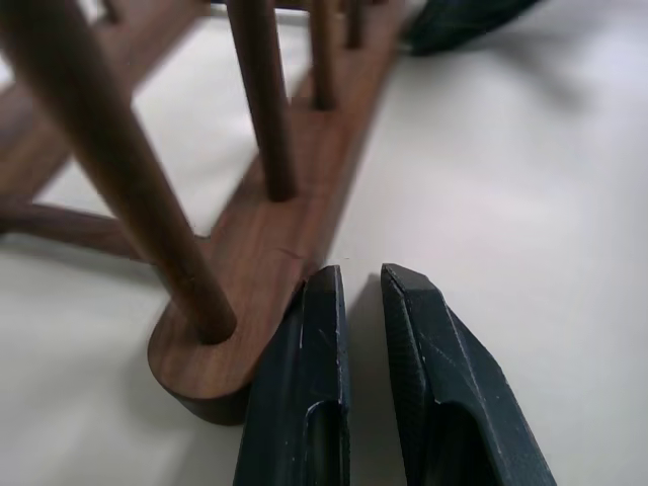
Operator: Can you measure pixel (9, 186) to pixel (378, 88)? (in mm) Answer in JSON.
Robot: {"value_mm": 127}
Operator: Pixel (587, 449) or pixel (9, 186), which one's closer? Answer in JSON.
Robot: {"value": "pixel (587, 449)"}
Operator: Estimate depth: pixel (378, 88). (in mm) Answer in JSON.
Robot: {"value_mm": 145}
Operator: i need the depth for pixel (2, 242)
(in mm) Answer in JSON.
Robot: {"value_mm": 118}
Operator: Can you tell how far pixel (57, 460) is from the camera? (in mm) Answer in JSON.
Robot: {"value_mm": 84}
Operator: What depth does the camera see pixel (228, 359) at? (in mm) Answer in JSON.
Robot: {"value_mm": 78}
